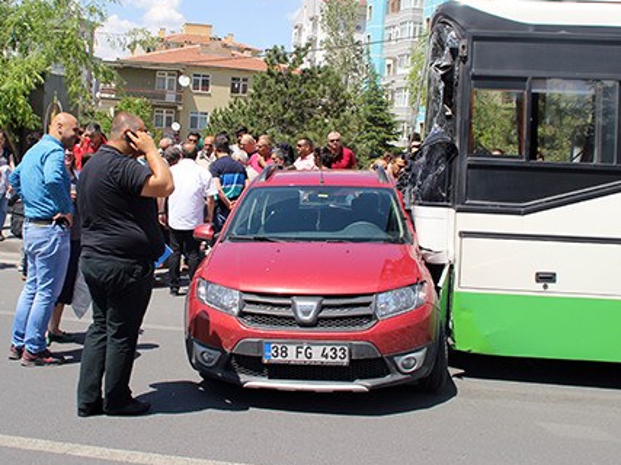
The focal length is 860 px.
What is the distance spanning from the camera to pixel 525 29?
6.96 metres

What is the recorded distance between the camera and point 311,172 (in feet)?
27.2

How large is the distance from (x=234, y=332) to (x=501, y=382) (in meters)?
2.57

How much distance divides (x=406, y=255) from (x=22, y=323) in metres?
3.24

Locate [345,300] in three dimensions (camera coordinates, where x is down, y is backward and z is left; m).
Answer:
(0.47, -5.96, -0.24)

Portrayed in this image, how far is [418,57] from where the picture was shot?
54.2 meters

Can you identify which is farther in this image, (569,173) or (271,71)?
(271,71)

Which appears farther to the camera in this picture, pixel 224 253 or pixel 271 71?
pixel 271 71

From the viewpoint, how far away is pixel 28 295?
7085mm

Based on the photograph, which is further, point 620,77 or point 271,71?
point 271,71

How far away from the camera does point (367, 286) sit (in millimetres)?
6027

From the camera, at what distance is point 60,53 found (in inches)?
904

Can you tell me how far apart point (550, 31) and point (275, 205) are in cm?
270

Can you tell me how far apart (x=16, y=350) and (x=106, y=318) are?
187cm

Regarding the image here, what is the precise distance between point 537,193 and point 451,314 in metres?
1.20

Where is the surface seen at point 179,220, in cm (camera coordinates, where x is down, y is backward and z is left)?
(-15, -1069, 164)

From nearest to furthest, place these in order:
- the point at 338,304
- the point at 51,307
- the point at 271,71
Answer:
the point at 338,304
the point at 51,307
the point at 271,71

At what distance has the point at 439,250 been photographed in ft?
23.6

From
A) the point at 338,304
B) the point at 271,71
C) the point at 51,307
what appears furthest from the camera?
the point at 271,71

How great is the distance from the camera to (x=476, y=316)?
7.00m

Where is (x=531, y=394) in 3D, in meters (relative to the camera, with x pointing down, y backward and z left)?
(1.31, -6.96, -1.79)

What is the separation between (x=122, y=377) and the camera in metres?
5.74

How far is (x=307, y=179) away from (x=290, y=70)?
3814 cm
